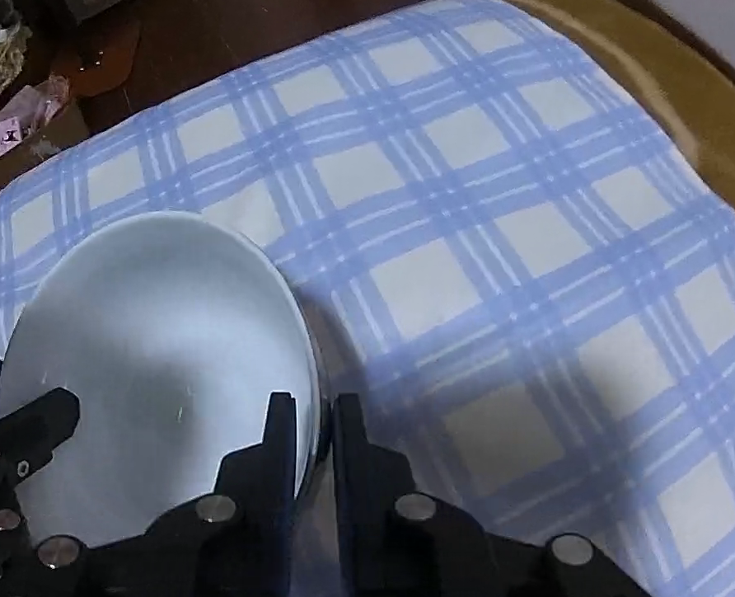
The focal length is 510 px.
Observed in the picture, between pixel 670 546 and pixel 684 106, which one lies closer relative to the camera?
pixel 670 546

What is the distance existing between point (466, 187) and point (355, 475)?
131 mm

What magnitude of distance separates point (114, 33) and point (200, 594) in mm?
1331

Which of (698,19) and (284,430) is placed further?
(698,19)

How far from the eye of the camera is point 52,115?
2.509 feet

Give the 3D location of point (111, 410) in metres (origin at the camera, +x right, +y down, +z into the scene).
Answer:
(-0.090, 0.041, 0.161)

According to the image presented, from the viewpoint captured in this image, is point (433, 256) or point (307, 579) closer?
point (307, 579)

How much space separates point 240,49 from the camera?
0.976 m

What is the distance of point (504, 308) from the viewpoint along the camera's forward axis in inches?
6.59

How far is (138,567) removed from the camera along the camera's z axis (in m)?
0.062

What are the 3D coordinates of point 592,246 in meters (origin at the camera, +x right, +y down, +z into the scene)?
(0.084, -0.019, 0.177)

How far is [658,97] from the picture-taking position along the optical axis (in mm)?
225

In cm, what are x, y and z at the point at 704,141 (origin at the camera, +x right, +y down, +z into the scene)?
(17.3, -7.5, 20.6)

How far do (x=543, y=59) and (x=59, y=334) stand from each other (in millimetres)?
246

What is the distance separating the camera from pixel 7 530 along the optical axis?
3.34 inches

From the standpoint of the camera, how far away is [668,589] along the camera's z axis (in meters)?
0.123

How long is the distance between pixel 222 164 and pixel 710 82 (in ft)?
0.955

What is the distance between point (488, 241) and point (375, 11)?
104.6 cm

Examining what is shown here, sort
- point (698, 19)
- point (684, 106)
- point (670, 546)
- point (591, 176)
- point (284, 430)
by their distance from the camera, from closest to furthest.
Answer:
point (284, 430), point (670, 546), point (591, 176), point (684, 106), point (698, 19)

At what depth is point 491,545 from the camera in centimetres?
7.5

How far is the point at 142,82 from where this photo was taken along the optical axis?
94.6 centimetres

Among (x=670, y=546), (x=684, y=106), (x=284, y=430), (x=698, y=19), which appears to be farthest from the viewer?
(x=698, y=19)

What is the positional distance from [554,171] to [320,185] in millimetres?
96
